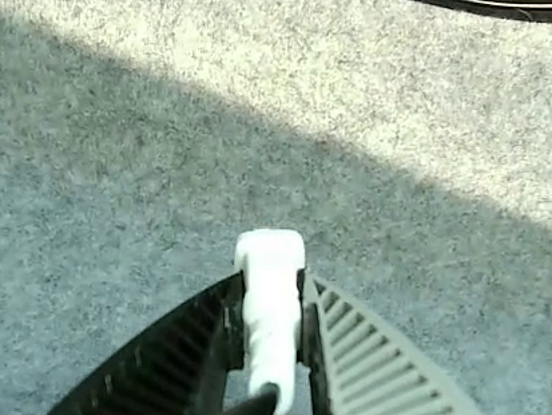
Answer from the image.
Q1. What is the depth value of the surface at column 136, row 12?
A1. About 18.7 cm from the camera.

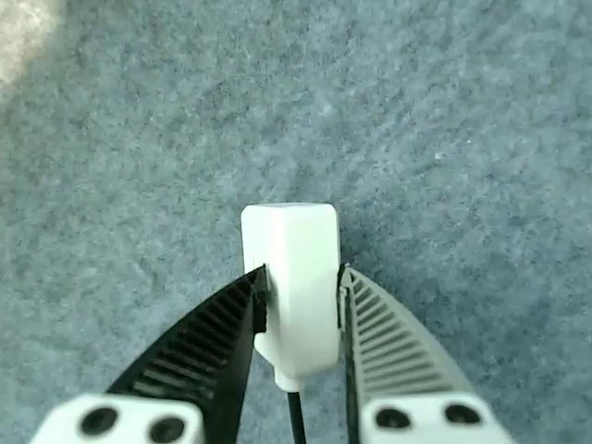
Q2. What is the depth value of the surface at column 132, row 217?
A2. About 16.5 cm from the camera.

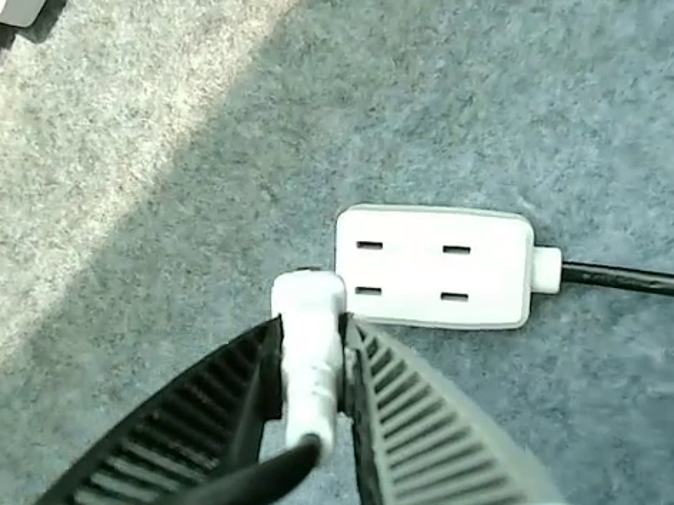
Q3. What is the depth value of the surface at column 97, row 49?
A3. About 19.1 cm from the camera.

